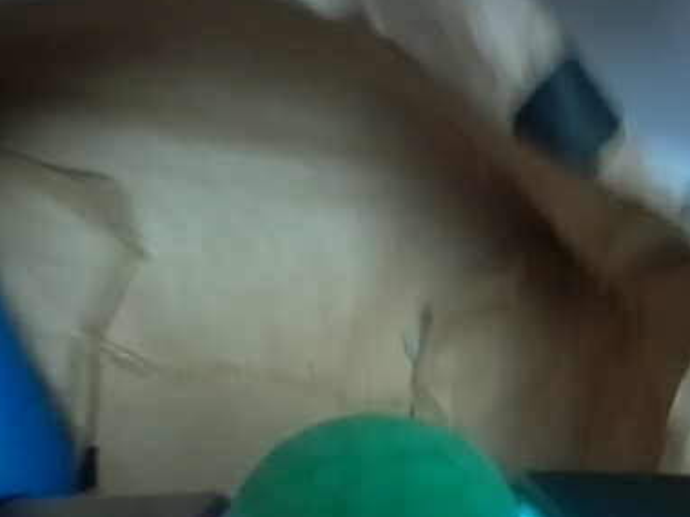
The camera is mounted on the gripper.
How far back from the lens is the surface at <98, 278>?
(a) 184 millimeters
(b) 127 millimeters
a
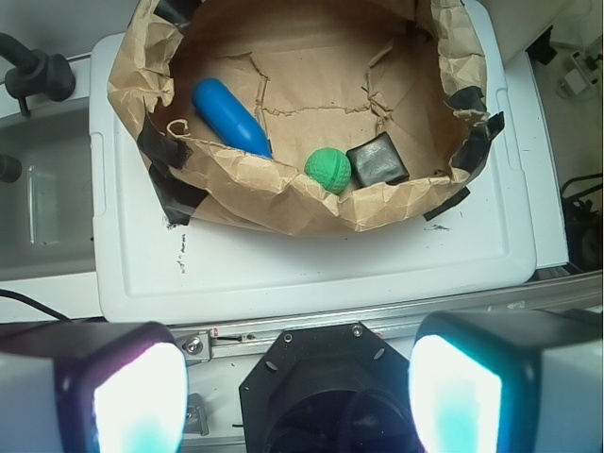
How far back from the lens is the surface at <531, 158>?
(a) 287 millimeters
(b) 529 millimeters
a
